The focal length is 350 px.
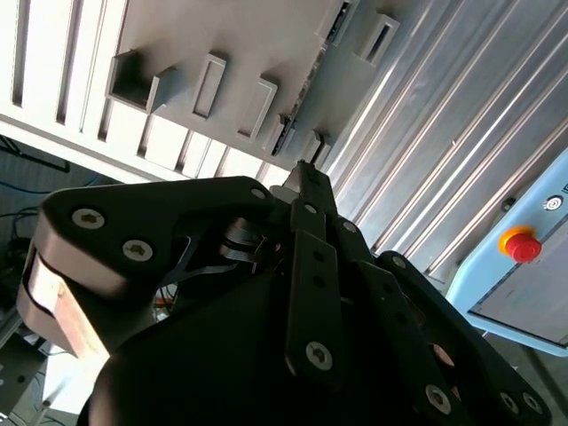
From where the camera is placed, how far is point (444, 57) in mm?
303

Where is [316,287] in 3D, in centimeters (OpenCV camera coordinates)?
(0.8, 1.9, 8.6)

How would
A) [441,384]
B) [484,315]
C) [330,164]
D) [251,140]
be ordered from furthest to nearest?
1. [484,315]
2. [330,164]
3. [251,140]
4. [441,384]

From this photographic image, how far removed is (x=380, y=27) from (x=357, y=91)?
0.059 m

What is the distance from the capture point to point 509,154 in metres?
0.349

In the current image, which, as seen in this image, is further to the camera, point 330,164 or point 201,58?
point 330,164

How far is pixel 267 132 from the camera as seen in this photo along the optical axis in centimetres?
33.2

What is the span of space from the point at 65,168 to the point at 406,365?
145.9 cm

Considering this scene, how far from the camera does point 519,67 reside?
1.007 ft

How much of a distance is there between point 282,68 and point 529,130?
0.805 feet

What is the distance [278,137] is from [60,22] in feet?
0.676

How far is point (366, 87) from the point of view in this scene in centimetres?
31.4

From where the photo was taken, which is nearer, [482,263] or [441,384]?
[441,384]

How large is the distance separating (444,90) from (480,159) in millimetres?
86

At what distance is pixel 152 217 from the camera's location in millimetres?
86

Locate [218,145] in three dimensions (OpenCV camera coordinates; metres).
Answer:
(-0.064, -0.064, 0.349)

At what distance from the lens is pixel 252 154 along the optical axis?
1.137 feet

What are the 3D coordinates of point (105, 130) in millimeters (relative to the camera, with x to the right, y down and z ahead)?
(-177, -79, 347)

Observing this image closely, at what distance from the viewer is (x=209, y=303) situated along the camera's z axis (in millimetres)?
76

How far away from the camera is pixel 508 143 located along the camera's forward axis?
1.126ft

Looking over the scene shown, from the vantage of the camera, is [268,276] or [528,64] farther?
[528,64]

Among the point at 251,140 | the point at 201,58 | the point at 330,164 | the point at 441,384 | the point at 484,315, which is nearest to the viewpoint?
the point at 441,384

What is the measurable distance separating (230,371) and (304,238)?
0.046 meters
